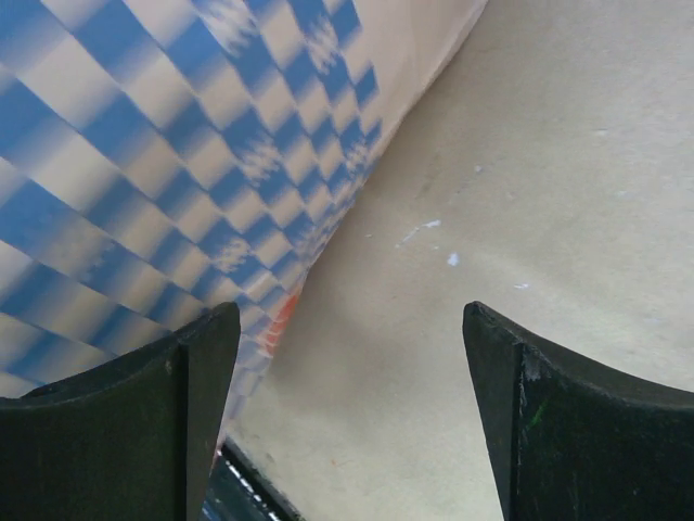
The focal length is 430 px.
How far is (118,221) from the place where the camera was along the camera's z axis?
0.10 metres

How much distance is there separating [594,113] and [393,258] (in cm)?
12.0

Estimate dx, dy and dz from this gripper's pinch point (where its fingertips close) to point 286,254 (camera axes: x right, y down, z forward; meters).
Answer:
(-0.025, -0.020, 0.013)

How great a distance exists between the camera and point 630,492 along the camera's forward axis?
64 millimetres

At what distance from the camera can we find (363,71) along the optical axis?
13.9 cm

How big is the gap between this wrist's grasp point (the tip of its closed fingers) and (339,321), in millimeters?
124

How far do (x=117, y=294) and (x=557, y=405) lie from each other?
0.362 ft

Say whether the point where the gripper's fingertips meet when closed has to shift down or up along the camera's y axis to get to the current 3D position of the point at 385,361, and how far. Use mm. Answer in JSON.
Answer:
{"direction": "down", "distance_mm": 42}

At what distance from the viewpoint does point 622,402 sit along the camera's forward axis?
0.06 metres

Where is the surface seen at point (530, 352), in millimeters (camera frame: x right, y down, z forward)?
(40, 20, 97)

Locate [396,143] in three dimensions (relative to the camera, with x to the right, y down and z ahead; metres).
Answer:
(0.023, -0.067, 0.234)

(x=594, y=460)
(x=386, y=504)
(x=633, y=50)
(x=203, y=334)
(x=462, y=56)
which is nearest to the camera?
(x=594, y=460)

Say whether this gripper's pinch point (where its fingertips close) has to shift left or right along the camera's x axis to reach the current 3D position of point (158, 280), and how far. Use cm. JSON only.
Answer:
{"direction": "left", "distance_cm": 5.5}

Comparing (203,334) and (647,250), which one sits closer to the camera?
(203,334)

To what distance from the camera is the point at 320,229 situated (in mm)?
174

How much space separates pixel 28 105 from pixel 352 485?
0.28 metres

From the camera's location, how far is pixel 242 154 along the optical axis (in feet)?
0.40

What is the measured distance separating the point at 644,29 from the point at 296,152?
0.495 feet

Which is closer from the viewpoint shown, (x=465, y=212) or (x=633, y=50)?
(x=633, y=50)

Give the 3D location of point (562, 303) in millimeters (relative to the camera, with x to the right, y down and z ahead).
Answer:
(98, 17, 198)

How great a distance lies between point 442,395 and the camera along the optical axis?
0.783ft

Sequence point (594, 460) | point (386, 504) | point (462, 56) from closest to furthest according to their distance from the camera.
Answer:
1. point (594, 460)
2. point (462, 56)
3. point (386, 504)

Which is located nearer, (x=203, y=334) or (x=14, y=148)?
(x=14, y=148)

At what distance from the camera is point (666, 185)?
0.17 metres

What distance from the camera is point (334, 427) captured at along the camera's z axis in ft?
0.94

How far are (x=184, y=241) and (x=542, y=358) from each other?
99mm

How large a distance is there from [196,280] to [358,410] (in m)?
0.17
